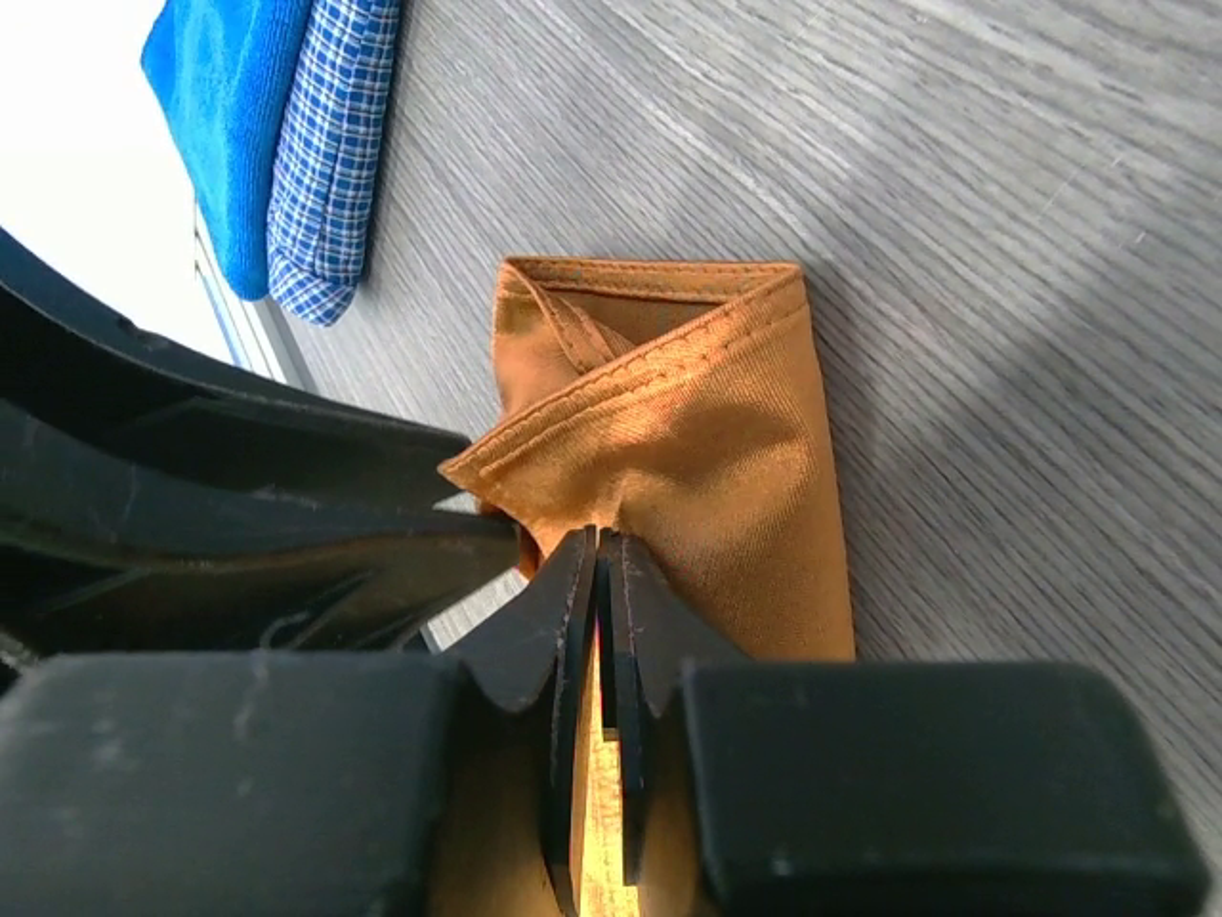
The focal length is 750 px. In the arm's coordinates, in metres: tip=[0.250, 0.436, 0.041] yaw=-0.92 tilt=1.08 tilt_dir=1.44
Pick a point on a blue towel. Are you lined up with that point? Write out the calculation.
Blue towel: pixel (218, 58)
Going straight down, the gripper lands at: (690, 526)
Offset right in the image ≈ -0.206 m
Offset up in the image ≈ 0.136 m
Image right, in the arm's axes = (cos(yaw), sin(yaw)) = (cos(-0.92), sin(-0.92)) = (0.606, -0.796)
Image up, in the arm's axes = (-sin(yaw), cos(yaw)) = (0.796, 0.606)
Move = offset right · image right + offset up · image up = -0.206 · (0.606, -0.796) + 0.136 · (0.796, 0.606) = (-0.017, 0.246) m
Target = tip + move = (0.250, 0.436) + (-0.017, 0.246) = (0.233, 0.682) m
Length of the move = √((-0.017)² + 0.246²) = 0.247 m
Lined up (within 0.02 m)? 0.247 ≥ 0.02, so no
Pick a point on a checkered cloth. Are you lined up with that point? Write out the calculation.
Checkered cloth: pixel (325, 170)
Going straight down, the gripper lands at: (690, 526)
Offset right in the image ≈ -0.157 m
Offset up in the image ≈ 0.092 m
Image right, in the arm's axes = (cos(yaw), sin(yaw)) = (cos(-0.92), sin(-0.92)) = (0.606, -0.796)
Image up, in the arm's axes = (-sin(yaw), cos(yaw)) = (0.796, 0.606)
Move = offset right · image right + offset up · image up = -0.157 · (0.606, -0.796) + 0.092 · (0.796, 0.606) = (-0.022, 0.181) m
Target = tip + move = (0.250, 0.436) + (-0.022, 0.181) = (0.228, 0.617) m
Length of the move = √((-0.022)² + 0.181²) = 0.182 m
Lined up (within 0.02 m)? 0.182 ≥ 0.02, so no
